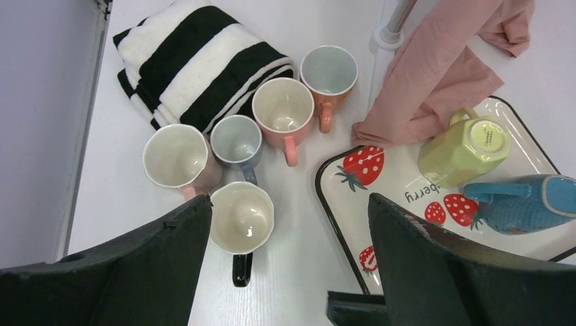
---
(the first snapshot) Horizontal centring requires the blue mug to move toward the left.
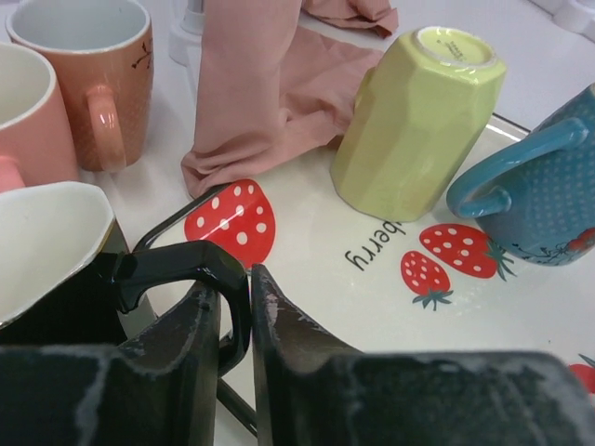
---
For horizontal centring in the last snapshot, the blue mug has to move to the left.
